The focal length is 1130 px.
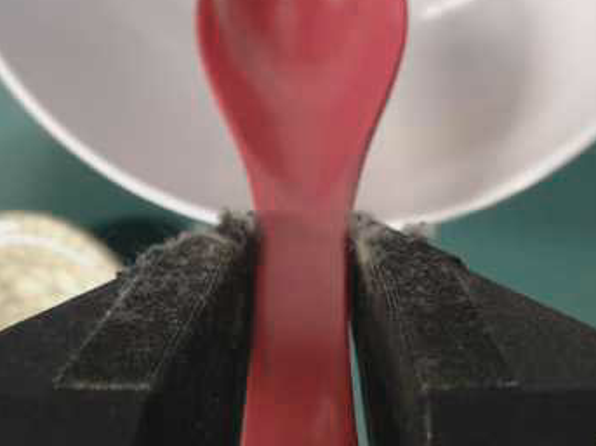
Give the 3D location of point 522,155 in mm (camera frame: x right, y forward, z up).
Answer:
(41, 206, 12)

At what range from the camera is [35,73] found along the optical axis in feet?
0.711

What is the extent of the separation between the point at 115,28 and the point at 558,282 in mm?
120

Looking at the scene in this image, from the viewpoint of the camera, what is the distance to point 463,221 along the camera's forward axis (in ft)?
0.894

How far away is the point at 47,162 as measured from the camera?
0.963 feet

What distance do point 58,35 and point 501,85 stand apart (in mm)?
89

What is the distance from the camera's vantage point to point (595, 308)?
26.9 centimetres

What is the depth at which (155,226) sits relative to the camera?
0.951 ft

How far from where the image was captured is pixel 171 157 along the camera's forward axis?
22.2cm

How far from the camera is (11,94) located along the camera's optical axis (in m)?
0.293

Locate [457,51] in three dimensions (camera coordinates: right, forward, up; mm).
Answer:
(34, 238, 36)

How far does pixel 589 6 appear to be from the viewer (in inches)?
8.73

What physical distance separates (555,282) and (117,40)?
11.8 centimetres

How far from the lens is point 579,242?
10.53 inches

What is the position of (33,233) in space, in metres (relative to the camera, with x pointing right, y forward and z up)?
(-0.062, 0.267, -0.002)

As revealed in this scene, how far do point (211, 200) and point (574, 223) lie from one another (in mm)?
96
